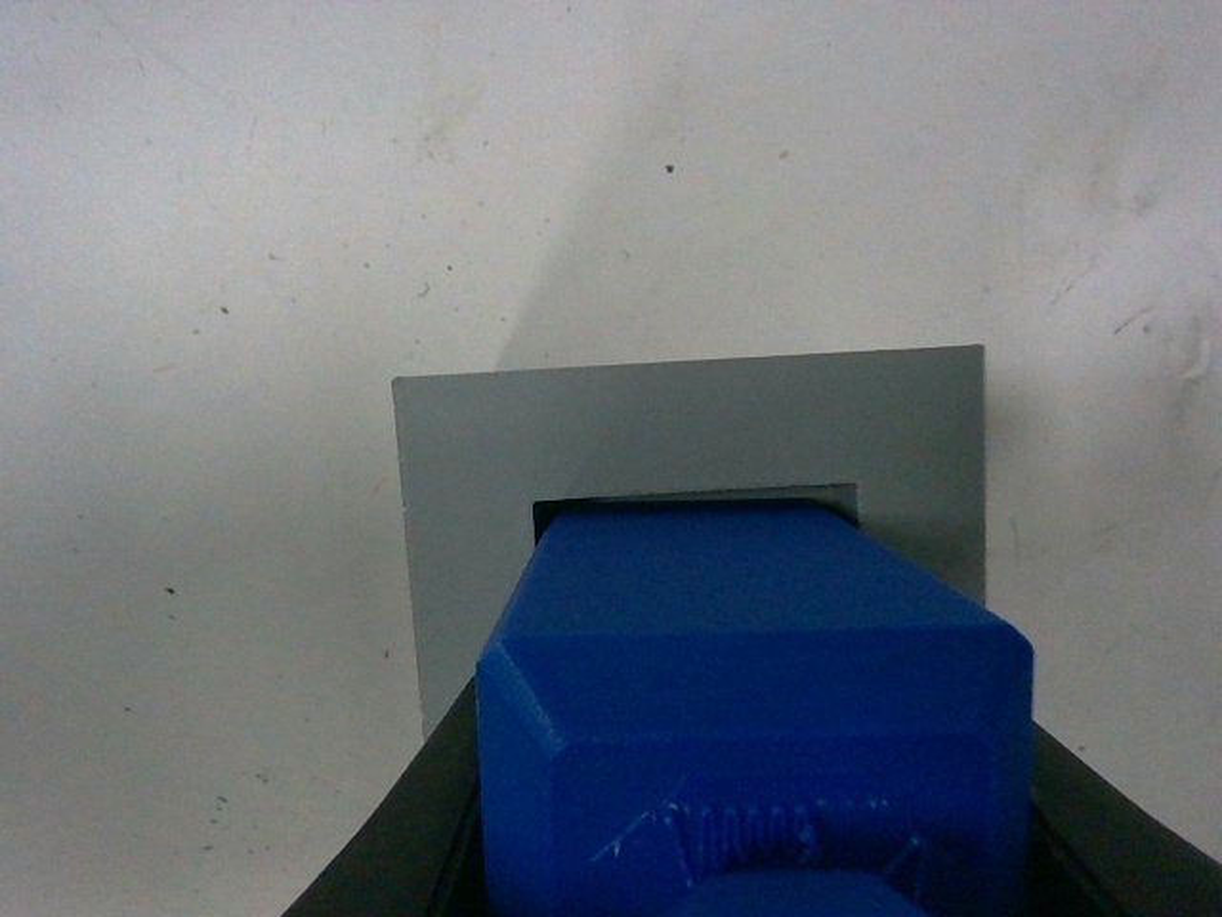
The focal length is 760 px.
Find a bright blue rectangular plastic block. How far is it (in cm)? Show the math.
Position in the image: (722, 688)
Opposite edges: (478, 710), (1030, 710)
Size in the image = 1030 - 478 = 552 px
Actual size ≈ 4.6 cm
Depth = focal length · actual size / size in the image = 760 · 4.6 / 552 = 6.3 cm
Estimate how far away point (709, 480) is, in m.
0.117
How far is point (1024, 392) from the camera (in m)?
0.196
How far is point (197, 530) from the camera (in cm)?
19.7
